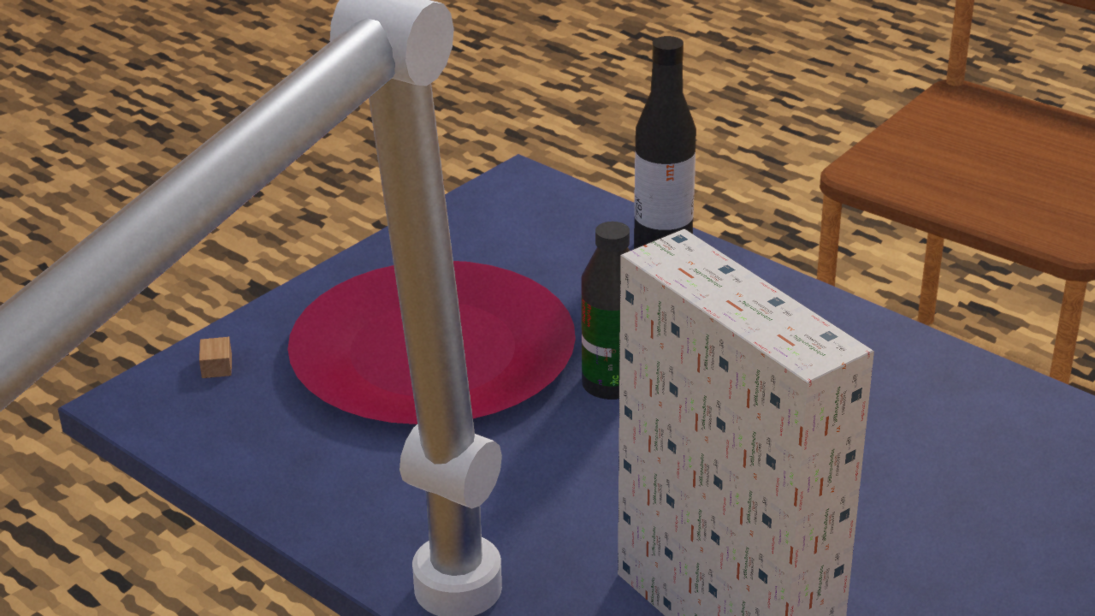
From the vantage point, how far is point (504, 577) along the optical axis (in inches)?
56.44

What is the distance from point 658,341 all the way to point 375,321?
528 millimetres

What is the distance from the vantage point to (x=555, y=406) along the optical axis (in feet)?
5.317

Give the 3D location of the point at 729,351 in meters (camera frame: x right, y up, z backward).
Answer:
(0.121, -0.029, -1.196)

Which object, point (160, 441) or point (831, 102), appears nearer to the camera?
point (160, 441)

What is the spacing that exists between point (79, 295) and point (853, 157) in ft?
6.211

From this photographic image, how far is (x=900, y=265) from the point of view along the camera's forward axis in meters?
3.270

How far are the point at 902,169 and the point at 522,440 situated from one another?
1228mm

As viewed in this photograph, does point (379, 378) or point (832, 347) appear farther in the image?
point (379, 378)

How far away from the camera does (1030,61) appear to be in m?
3.959

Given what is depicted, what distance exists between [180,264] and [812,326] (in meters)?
2.289

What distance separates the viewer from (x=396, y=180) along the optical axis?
1165mm

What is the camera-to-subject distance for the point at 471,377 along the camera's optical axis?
1653 millimetres

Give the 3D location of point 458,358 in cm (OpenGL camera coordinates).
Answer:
(-6.3, -3.6, -127.1)

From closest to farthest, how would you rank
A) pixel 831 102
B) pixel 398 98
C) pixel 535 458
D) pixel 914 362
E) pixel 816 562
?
pixel 398 98
pixel 816 562
pixel 535 458
pixel 914 362
pixel 831 102

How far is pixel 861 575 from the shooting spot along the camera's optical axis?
4.688 ft

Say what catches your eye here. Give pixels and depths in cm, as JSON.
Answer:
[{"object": "bottle", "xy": [665, 151], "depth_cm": 174.7}, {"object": "block", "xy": [216, 358], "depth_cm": 165.6}]

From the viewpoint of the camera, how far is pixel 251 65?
13.123 ft
